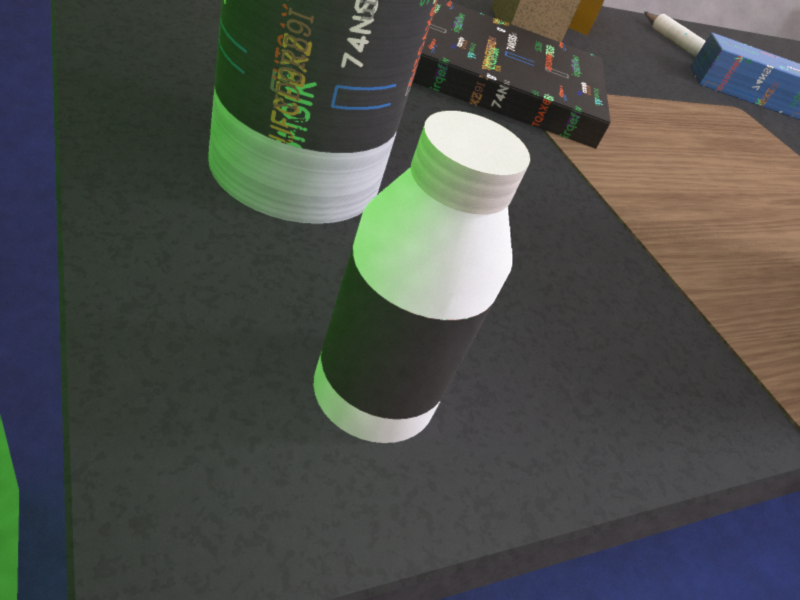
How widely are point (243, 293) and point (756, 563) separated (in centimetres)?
143.1

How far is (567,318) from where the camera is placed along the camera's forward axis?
31.0 centimetres

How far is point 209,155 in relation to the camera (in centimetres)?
31.5

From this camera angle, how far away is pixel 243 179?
0.295 metres

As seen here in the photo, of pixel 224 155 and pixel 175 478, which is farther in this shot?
pixel 224 155

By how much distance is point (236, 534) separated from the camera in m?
0.193

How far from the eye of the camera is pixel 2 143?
1.580 metres

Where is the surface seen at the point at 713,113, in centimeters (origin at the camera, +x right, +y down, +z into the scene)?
(27.6, -16.4, 56.6)

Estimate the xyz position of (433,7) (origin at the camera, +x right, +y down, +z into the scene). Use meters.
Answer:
(0.014, -0.120, 0.264)

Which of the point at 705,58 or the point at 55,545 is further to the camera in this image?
the point at 55,545

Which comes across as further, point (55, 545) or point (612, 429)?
point (55, 545)

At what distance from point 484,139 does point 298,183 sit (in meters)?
0.134

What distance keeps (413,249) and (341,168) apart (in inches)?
4.93

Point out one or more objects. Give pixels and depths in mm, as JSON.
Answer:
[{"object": "bottle", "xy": [420, 279], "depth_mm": 178}, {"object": "marker", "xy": [675, 32], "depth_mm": 683}]

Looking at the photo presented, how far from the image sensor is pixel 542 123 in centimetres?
44.3

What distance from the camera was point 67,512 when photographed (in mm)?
186

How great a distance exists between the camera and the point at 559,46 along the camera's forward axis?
1.687ft
